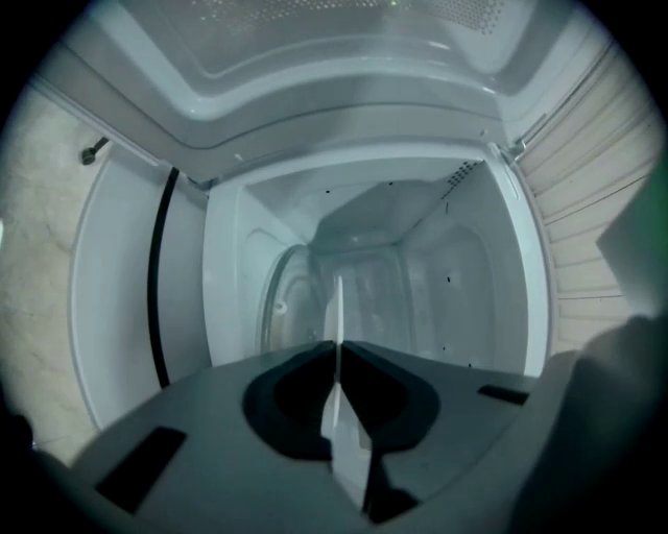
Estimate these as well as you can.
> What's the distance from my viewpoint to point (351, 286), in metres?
0.303 m
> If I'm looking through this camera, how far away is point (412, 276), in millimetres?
271 mm
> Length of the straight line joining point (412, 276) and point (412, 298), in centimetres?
4.3 cm
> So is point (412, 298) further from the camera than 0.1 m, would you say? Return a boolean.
True
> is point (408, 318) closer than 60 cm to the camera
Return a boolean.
True
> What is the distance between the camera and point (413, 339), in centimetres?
27.8 cm
